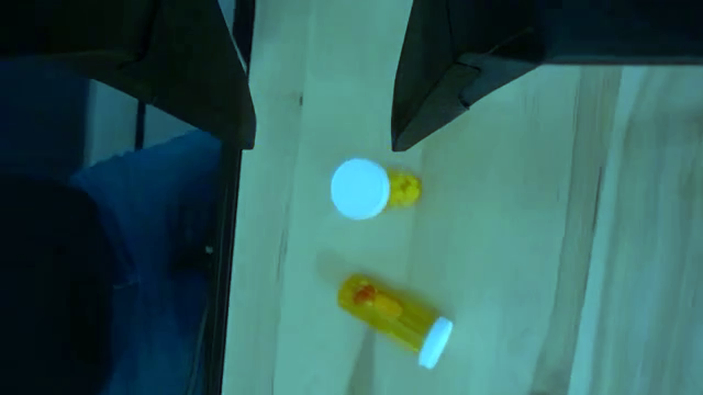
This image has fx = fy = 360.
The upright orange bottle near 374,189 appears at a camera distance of 15.8 cm.
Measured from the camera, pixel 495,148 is 19.2 cm away.
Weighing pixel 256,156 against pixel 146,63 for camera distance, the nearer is pixel 146,63.
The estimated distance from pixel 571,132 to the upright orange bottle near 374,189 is 10.5 cm.
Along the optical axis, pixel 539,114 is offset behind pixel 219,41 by 9.8 cm.
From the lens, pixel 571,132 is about 17.6 cm away.
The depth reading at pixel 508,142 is 18.9 cm.
